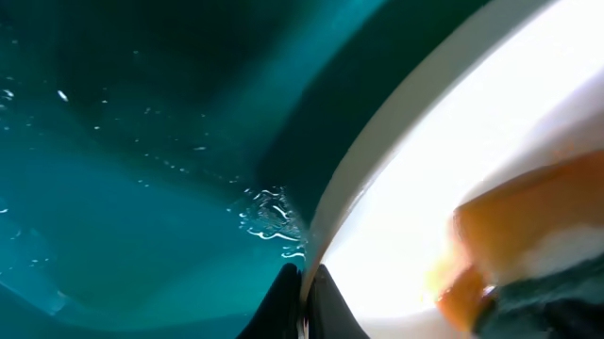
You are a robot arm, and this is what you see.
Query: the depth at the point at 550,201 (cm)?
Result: The point at 550,201 sits about 9.3 centimeters away.
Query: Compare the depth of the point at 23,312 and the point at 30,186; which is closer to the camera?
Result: The nearer one is the point at 30,186.
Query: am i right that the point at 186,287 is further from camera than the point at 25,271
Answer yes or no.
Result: Yes.
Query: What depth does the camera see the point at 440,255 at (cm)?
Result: 12.5 centimeters, roughly.
